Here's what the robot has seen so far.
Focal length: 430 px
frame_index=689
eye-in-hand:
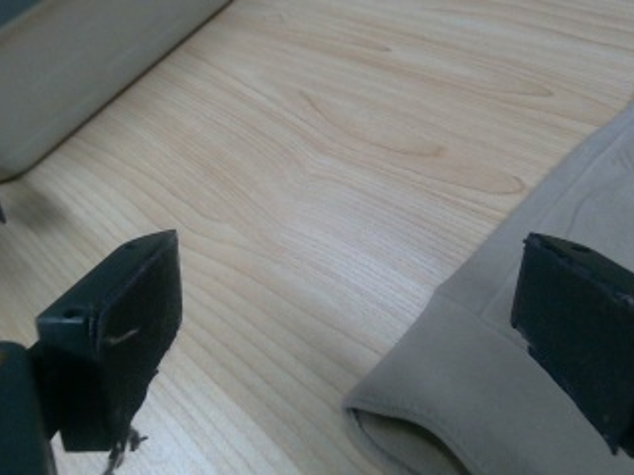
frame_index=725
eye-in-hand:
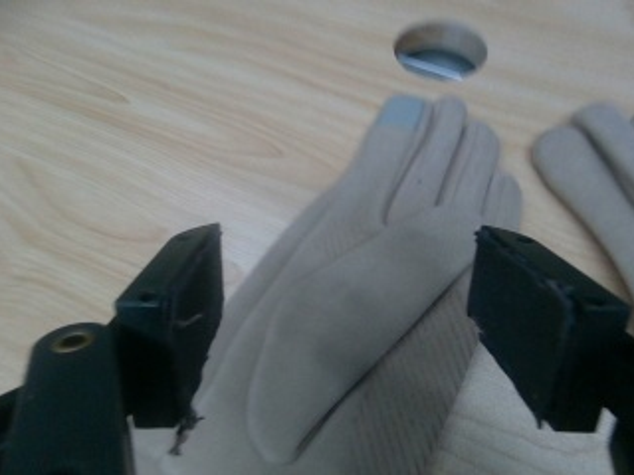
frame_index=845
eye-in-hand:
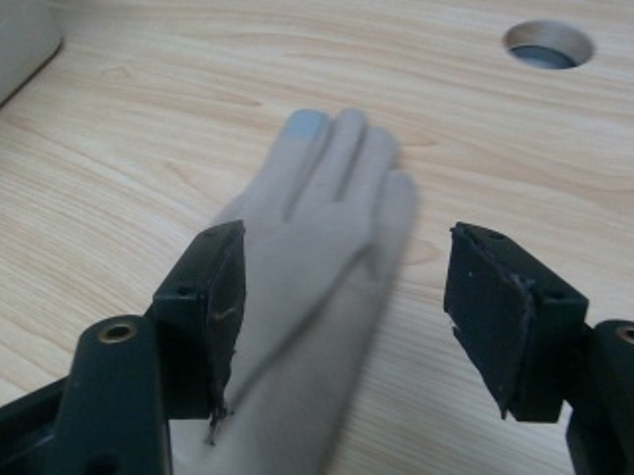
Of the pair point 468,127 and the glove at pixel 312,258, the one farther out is point 468,127.
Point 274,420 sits 13.8cm from the camera.
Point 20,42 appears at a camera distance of 25.4cm.
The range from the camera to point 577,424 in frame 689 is 13.8cm.
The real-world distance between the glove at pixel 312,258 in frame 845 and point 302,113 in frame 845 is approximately 8.6cm.
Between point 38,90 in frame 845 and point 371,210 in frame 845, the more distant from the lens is point 38,90 in frame 845.
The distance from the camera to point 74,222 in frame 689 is 23.6cm.
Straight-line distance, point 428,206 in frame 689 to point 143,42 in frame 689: 23.3cm.
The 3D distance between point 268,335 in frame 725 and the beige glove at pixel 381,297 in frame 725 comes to 4.2cm.
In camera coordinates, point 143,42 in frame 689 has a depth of 29.6cm.
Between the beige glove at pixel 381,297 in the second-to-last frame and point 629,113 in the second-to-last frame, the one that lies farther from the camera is point 629,113 in the second-to-last frame.
